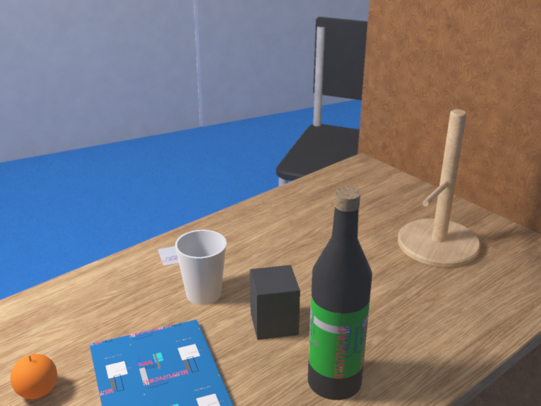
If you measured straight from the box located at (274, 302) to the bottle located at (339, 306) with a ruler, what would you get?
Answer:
About 17.3 centimetres
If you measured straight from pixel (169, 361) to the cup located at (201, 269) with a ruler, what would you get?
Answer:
About 15.1 centimetres
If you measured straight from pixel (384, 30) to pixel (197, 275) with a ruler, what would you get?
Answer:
About 69.0 centimetres
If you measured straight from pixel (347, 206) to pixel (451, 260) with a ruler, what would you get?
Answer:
About 45.9 centimetres
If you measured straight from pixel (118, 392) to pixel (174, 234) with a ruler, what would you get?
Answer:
About 41.2 centimetres
